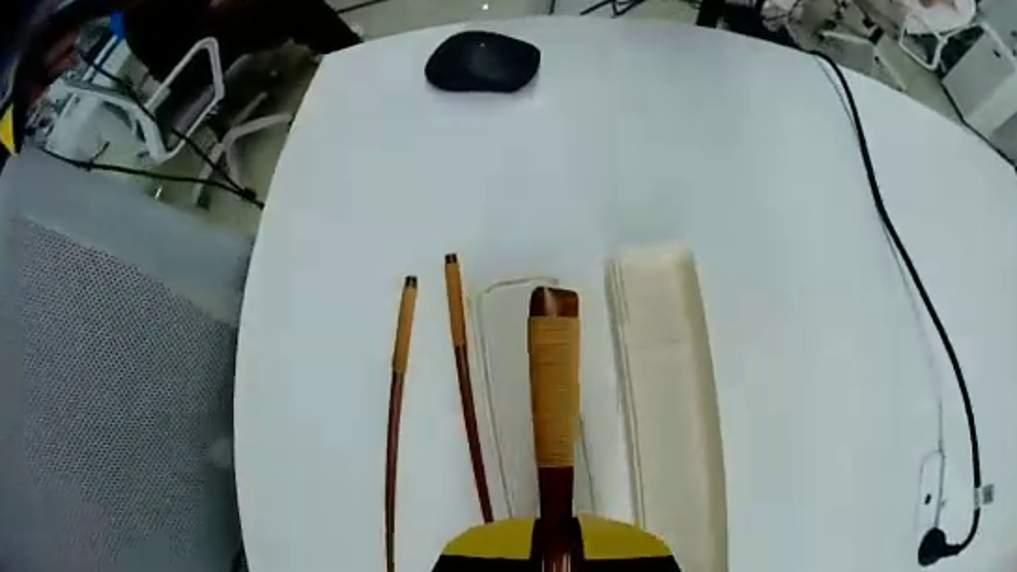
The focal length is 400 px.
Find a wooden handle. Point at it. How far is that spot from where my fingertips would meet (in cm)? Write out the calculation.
Where the fingertips would meet: at (581, 503), depth ≈ 12.8 cm
Wooden handle: at (552, 305), depth ≈ 12.5 cm
Ahead = object depth - fingertip depth = 12.5 - 12.8 = -0.3 cm
Right of the fingertips ≈ -1.0 cm
Down from the fingertips ≈ -6.7 cm
Total distance = √(ahead² + right² + down²) = √((-0.3)² + (-1.0)² + (-6.7)²) = 6.8 cm
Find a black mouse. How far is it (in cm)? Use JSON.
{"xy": [473, 62], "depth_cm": 26.3}
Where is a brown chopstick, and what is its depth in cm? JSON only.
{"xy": [451, 258], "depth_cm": 25.0}
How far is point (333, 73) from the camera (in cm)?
30.0
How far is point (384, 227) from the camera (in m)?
0.26
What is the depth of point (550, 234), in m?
0.25
